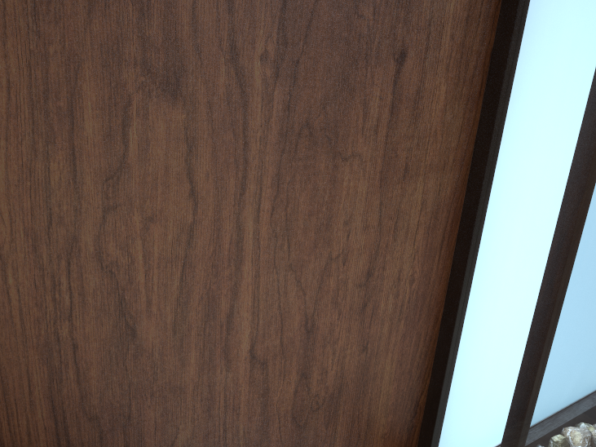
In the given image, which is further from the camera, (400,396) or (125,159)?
(400,396)

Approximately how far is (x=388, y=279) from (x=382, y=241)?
4.4 inches

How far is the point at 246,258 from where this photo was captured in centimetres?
140

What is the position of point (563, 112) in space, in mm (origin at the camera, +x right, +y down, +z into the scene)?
(559, -232, 1545)

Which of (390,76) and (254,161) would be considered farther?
(390,76)

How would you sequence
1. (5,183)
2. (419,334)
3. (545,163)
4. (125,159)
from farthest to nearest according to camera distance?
1. (419,334)
2. (545,163)
3. (125,159)
4. (5,183)

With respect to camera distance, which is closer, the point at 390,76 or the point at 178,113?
the point at 178,113

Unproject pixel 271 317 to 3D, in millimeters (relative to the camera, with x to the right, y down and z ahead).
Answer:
(-56, 197, 1503)

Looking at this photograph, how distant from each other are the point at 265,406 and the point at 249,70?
750 mm

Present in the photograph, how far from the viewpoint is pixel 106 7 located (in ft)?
3.49

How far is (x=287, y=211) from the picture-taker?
1.43 meters

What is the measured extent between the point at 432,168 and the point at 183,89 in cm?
69

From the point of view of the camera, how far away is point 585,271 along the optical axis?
5.14 ft

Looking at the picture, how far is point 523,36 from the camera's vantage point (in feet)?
5.22

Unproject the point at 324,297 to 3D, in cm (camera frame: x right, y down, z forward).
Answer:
(6, 16, 159)

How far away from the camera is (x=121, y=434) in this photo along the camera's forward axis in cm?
136

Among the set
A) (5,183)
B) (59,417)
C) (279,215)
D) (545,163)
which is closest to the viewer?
(5,183)

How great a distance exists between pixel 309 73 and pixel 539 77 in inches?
21.7

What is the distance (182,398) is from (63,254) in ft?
1.41

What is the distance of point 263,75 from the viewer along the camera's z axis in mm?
1277

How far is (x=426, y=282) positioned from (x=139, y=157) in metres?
0.89

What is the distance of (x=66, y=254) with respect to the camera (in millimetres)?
1157

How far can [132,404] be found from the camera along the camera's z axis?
135 centimetres
